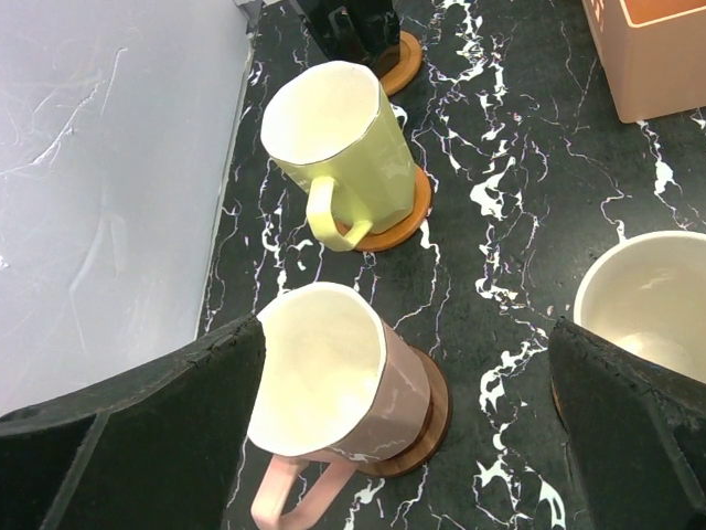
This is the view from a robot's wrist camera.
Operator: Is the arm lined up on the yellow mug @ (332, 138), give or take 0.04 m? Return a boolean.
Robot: False
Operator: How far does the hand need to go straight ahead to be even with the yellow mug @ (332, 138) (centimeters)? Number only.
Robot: 17.1
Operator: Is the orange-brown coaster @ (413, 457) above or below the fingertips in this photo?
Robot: Below
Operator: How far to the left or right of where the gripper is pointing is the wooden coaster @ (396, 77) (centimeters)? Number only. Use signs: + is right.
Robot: -1.3
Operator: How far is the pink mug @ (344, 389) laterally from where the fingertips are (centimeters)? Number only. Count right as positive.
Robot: -3.8
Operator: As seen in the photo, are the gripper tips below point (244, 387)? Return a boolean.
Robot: False
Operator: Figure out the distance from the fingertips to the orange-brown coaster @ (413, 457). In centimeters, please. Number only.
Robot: 18.2
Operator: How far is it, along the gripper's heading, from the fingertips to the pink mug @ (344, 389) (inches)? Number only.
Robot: 1.8
